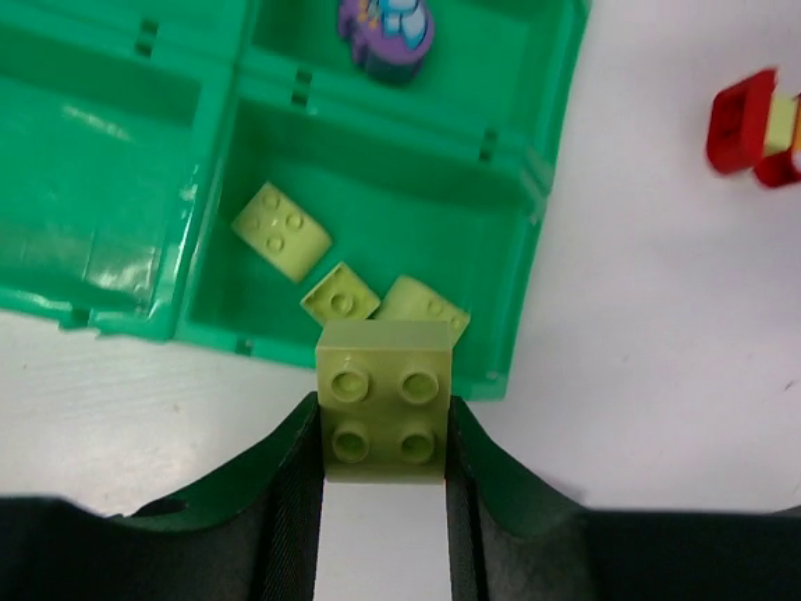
<question>If your eyes travel down the frame, which of the yellow lego at pixel x=410, y=300 or the longer purple lego at pixel x=389, y=34 is the final one they meet?</question>
<answer>The yellow lego</answer>
<question>To make 'the longer purple lego at pixel x=389, y=34 is ___ the camera than the yellow-green lego at pixel x=382, y=370' false, which would you put in the blank, closer to or farther from?</question>
<answer>Closer to</answer>
<question>To drag a selection box from the center of the longer purple lego at pixel x=389, y=34 to the center of the yellow lego at pixel x=410, y=300 in top-origin pixel coordinates, would the y displacement be positive or negative?</question>
<answer>Positive</answer>
<question>In a nearest-first ordering of the yellow-green lego at pixel x=382, y=370 and the yellow lego at pixel x=410, y=300 by distance from the camera, would placing the yellow lego at pixel x=410, y=300 first be correct or wrong?</question>
<answer>Wrong</answer>
